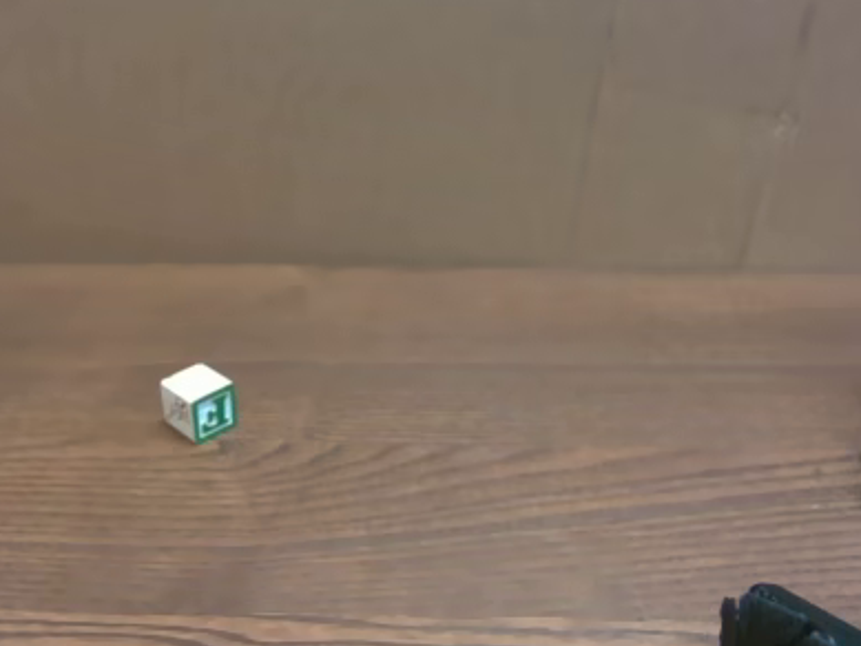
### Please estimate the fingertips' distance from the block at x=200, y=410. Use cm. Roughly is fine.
30

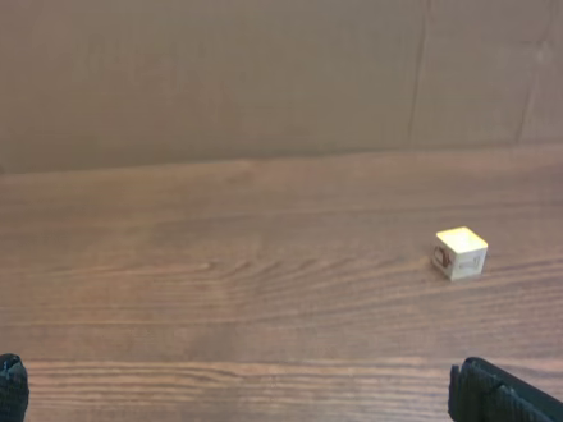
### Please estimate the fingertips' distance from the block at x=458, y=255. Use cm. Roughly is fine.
31

